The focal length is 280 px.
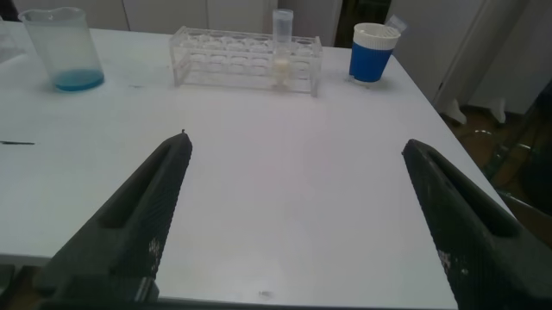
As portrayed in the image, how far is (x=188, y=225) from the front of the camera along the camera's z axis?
10.45 inches

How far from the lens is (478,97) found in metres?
1.778

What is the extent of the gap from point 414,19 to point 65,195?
1602 millimetres

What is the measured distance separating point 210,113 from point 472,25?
1.470 metres

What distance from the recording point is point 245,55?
0.464 meters

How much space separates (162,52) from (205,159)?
35.0 centimetres

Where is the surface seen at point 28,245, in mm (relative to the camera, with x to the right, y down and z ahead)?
(-212, 76, 239)

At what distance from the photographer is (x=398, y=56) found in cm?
151.3

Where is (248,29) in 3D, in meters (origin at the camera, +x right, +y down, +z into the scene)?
(-0.102, -0.519, 1.126)

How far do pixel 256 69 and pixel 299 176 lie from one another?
0.248 meters

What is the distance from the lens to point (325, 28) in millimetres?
1178

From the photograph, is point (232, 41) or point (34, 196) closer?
point (34, 196)

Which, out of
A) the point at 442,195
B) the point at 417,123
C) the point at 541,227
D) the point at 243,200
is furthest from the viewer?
the point at 541,227

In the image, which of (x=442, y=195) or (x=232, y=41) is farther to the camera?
(x=232, y=41)

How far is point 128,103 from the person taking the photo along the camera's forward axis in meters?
0.418

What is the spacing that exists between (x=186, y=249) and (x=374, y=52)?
41.7 centimetres

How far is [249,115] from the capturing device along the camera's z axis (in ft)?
1.355

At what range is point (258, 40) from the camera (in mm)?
486

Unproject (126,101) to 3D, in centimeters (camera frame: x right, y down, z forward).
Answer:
(-22.5, -8.7, 42.4)

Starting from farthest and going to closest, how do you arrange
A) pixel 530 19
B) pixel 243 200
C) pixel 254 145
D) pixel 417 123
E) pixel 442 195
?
pixel 530 19 → pixel 417 123 → pixel 254 145 → pixel 243 200 → pixel 442 195

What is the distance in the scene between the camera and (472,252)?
0.240 ft

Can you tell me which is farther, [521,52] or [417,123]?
[521,52]

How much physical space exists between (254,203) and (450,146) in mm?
289
